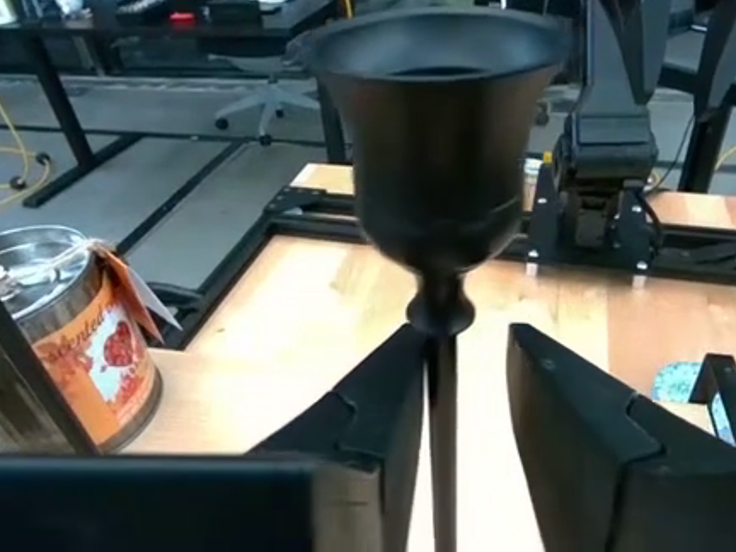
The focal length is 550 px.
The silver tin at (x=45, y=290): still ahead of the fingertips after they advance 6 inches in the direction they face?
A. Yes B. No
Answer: B. No
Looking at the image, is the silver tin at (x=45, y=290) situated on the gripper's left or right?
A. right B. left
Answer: B. left
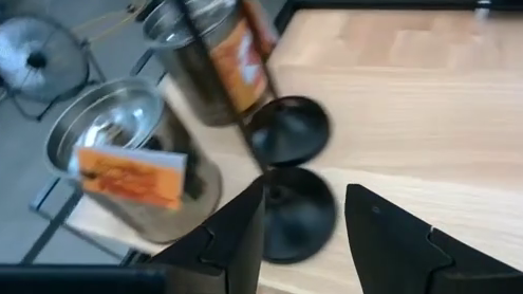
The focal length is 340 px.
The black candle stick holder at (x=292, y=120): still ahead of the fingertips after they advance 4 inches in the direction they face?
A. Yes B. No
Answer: A. Yes
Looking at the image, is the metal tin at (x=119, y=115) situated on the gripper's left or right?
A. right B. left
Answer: B. left
